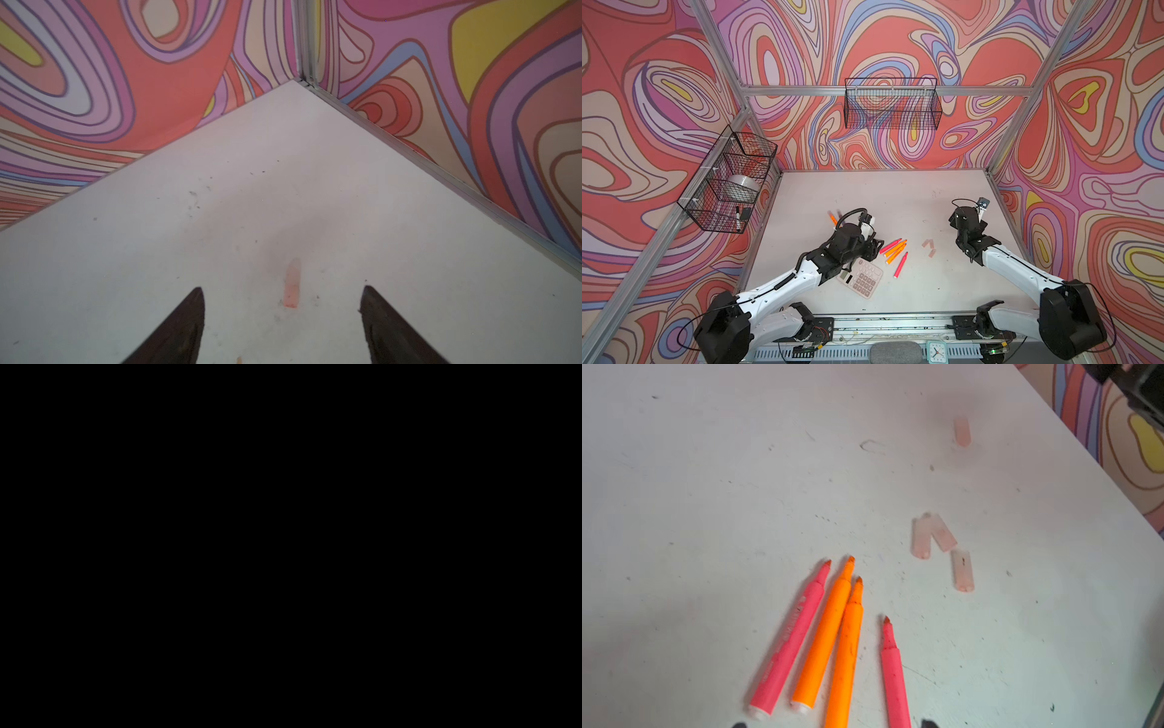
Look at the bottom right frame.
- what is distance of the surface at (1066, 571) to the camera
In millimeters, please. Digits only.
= 418
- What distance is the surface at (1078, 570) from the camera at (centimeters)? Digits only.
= 42.7
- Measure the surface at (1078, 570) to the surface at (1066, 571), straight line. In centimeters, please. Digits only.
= 2.0
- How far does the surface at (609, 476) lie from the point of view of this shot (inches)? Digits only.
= 9.2
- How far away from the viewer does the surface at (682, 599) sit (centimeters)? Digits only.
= 22.1
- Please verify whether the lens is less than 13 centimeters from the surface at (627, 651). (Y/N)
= N
